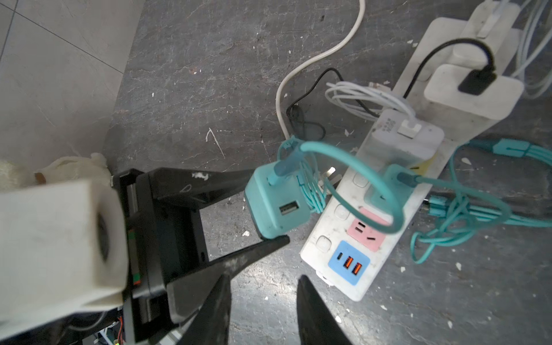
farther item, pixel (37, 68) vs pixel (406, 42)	Pixel (37, 68)
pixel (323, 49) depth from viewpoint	29 cm
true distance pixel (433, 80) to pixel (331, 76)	14 cm
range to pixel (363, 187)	22 cm
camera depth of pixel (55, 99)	48 cm
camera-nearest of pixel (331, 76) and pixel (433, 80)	Pixel (433, 80)
